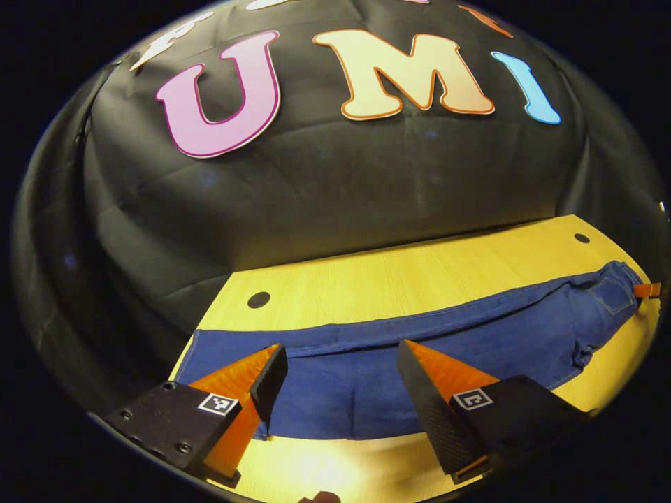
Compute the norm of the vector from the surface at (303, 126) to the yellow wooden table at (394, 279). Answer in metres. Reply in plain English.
It's about 0.362 m.
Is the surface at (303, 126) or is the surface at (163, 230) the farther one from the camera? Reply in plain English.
The surface at (163, 230) sits farther back.
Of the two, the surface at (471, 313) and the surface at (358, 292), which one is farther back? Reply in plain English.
The surface at (358, 292) is the more distant one.
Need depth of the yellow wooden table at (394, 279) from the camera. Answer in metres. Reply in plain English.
Its depth is about 0.405 m.
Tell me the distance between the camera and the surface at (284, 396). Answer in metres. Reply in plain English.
It's 0.209 m away.
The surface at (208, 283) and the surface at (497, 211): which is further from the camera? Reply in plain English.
The surface at (208, 283).
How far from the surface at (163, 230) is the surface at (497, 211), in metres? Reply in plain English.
Best guess: 0.855 m.
